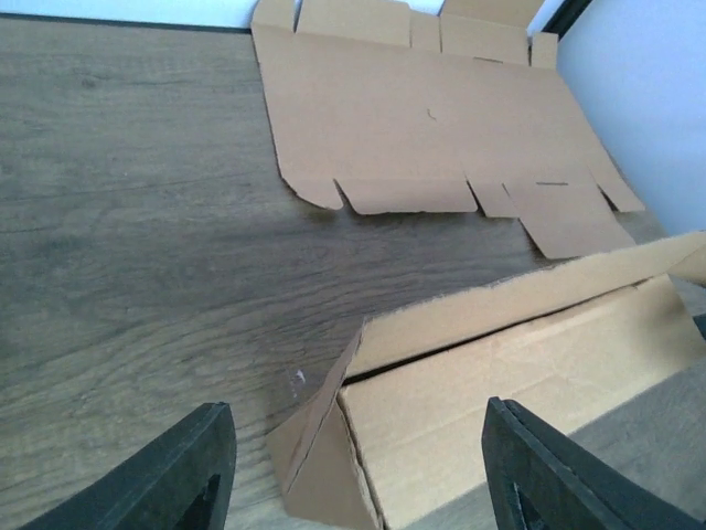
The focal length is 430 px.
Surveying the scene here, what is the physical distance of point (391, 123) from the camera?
0.561m

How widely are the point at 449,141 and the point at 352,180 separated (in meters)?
0.173

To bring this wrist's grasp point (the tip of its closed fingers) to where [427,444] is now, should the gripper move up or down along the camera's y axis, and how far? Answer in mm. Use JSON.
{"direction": "down", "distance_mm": 43}

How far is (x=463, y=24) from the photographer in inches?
27.68

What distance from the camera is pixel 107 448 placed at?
302 millimetres

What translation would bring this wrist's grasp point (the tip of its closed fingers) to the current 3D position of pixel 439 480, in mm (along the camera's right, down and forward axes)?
(35, 57, 90)

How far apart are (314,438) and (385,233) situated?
29.0 centimetres

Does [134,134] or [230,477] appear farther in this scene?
[134,134]

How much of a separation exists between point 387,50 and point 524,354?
551 mm

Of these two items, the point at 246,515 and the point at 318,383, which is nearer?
the point at 246,515

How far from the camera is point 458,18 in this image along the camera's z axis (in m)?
0.698

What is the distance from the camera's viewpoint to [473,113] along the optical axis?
63.2 centimetres

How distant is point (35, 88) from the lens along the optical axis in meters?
0.417

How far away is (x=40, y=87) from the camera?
419 mm

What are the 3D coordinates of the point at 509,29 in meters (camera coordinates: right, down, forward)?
(0.262, -0.414, 0.741)

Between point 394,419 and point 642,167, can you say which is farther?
point 642,167

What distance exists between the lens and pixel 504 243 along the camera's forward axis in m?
0.529

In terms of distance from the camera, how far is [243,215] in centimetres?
42.7

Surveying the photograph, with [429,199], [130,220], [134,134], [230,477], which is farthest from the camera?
[429,199]

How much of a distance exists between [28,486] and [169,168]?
0.283 m

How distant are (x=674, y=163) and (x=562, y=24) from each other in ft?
1.072

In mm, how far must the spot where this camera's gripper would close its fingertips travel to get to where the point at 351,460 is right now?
97

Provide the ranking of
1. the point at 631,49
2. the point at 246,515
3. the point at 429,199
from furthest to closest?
the point at 631,49
the point at 429,199
the point at 246,515

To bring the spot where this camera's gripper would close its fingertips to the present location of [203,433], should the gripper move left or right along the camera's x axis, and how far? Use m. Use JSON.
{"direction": "left", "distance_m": 0.028}

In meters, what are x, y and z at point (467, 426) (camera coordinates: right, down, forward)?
(0.051, 0.074, 0.201)

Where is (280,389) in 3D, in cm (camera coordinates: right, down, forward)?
(-6.4, 10.1, 36.1)

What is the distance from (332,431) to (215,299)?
0.219 metres
